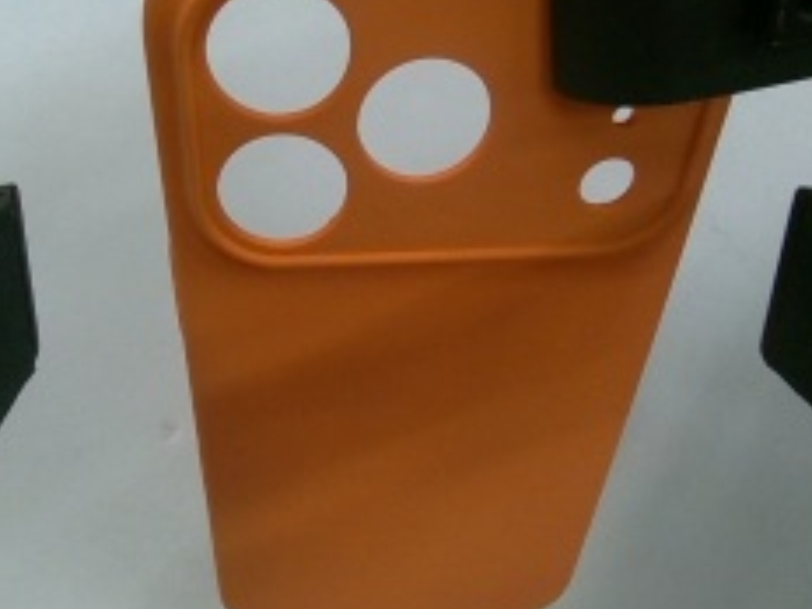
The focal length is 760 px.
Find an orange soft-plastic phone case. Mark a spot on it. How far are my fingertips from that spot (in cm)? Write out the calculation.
Where the fingertips would meet: at (385, 216), depth ≈ 11.2 cm
Orange soft-plastic phone case: at (418, 341), depth ≈ 10.1 cm
Forward = object depth - fingertip depth = 10.1 - 11.2 = -1.1 cm
Right of the fingertips ≈ 0.3 cm
Down from the fingertips ≈ 1.6 cm
Distance = sqrt(forward^2 + right^2 + down^2) = sqrt((-1.1)^2 + 0.3^2 + 1.6^2) = 2.0 cm
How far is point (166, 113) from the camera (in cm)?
7.9
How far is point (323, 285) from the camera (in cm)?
9.4
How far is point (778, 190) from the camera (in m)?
0.341
